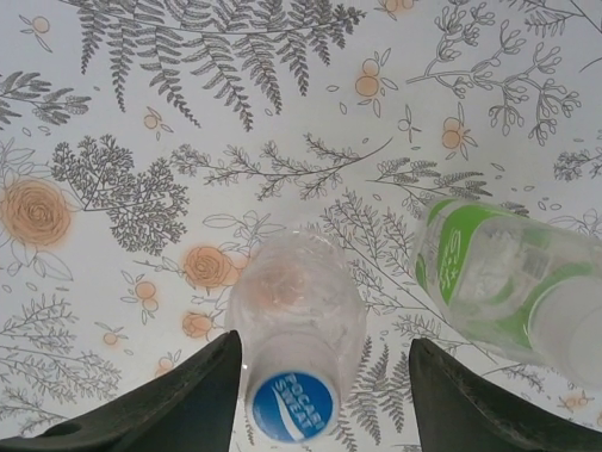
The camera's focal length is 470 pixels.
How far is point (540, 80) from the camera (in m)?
0.268
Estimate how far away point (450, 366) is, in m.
0.113
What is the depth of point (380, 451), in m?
0.335
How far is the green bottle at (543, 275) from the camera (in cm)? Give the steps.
True size: about 5.4 cm
Edges: (511, 358), (563, 228)
Size in the image = sqrt((563 - 511)^2 + (358 - 228)^2) = 140 px
Depth = focal length * true size / size in the image = 470 * 5.4 / 140 = 18.1 cm
